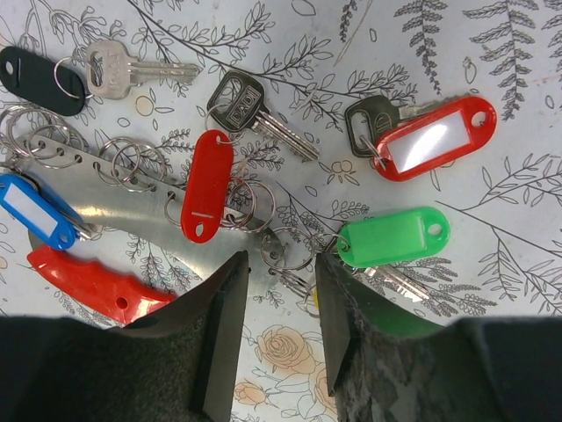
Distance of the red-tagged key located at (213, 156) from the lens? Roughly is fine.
6 inches
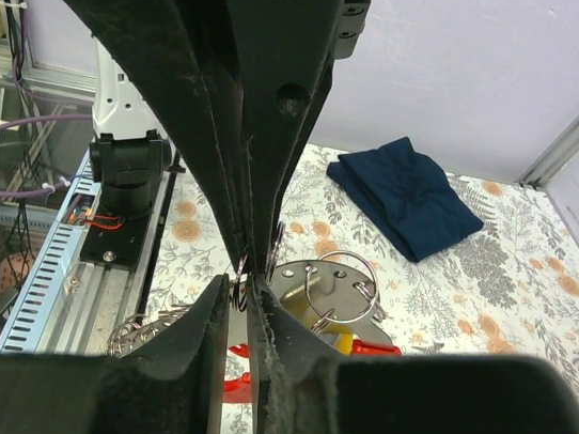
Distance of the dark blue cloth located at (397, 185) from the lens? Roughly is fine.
27 inches
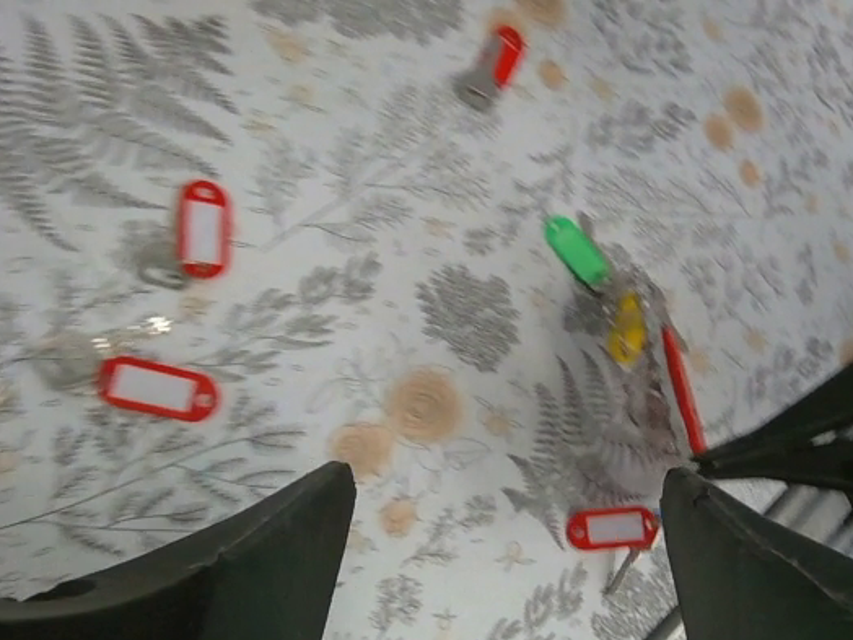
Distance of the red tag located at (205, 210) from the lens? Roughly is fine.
12 inches
